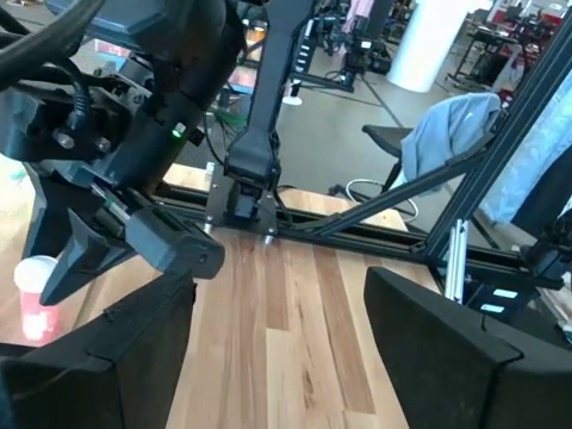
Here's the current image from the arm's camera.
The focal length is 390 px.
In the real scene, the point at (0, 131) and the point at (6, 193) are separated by 228 mm, point to point.
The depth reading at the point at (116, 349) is 58 mm.
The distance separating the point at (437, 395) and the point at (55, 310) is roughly 290 mm.
